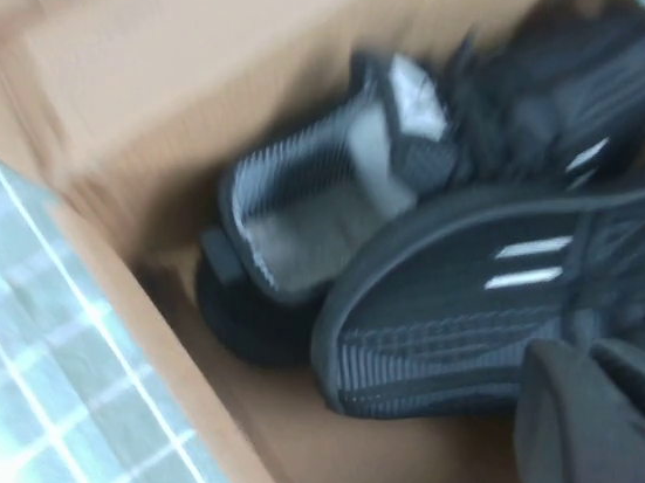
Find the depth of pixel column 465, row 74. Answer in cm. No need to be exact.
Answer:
33 centimeters.
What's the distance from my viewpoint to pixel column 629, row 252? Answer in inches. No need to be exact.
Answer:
12 inches.
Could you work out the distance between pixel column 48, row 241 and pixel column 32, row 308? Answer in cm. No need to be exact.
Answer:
4 centimeters.
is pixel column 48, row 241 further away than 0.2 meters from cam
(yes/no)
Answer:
Yes.
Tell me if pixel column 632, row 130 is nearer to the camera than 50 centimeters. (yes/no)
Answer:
Yes.
